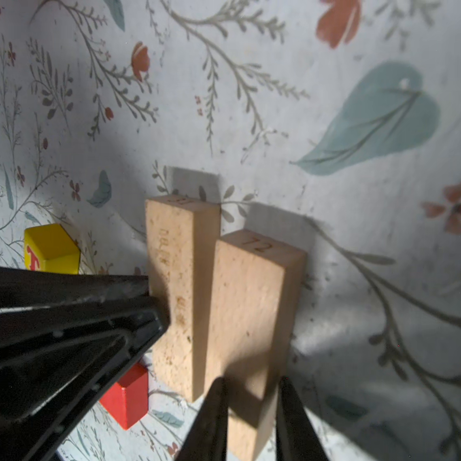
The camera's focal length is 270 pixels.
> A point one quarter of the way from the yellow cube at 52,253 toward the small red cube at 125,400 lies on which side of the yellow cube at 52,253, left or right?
right
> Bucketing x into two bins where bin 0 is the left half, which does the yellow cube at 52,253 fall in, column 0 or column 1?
column 0
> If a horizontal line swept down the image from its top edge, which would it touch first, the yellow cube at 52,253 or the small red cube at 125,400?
the yellow cube
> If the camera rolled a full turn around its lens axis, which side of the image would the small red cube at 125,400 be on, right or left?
left
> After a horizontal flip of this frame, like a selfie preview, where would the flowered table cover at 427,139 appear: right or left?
left
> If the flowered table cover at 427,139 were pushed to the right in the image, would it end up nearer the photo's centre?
no
